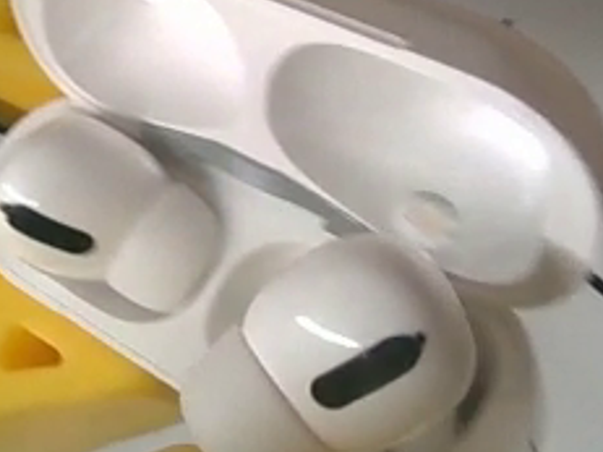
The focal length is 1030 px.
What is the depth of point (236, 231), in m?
0.095
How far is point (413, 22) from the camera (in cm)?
7.8
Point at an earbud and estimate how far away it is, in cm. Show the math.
Location: (348, 354)
Edges: (192, 428), (456, 296)
Apparent size = sqrt((456 - 192)**2 + (428 - 296)**2) = 295 px
Physical size ~ 2.2 cm
Depth = focal length * physical size / apparent size = 1030 * 2.2 / 295 = 7.7 cm
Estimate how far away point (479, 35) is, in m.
0.077
